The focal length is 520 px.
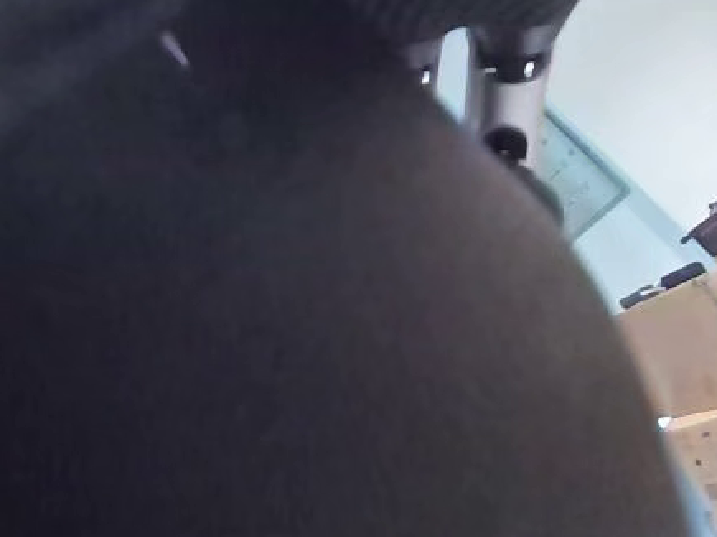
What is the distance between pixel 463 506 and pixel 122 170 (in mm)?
54

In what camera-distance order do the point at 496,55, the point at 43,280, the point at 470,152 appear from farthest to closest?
the point at 496,55, the point at 470,152, the point at 43,280

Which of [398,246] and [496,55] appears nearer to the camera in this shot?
[398,246]

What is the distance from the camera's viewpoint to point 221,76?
66 mm

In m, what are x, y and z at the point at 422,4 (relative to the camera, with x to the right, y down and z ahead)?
(0.010, -0.043, 0.085)

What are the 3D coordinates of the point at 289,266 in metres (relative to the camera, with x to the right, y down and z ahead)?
(-0.008, 0.000, 0.060)

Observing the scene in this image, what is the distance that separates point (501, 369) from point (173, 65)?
0.06m

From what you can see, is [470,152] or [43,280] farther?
[470,152]

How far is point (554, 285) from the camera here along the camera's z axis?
2.89 inches

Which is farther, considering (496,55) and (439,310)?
(496,55)

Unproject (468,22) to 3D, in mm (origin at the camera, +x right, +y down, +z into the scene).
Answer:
(19, -44, 94)

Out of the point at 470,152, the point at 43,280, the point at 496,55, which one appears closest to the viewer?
the point at 43,280

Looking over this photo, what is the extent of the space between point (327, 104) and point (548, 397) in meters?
0.05

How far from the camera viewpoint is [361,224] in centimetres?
6.3

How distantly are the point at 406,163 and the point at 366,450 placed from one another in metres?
0.04

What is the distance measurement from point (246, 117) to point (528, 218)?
0.04 metres

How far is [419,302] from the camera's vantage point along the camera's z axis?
0.06 m

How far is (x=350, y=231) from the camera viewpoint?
0.206 ft

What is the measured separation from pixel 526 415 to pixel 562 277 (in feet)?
0.07

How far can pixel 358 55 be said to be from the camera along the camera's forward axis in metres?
0.07

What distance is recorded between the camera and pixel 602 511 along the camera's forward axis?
0.07 metres

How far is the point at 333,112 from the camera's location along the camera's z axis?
6.8 cm

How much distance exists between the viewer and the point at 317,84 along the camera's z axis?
6.9 cm
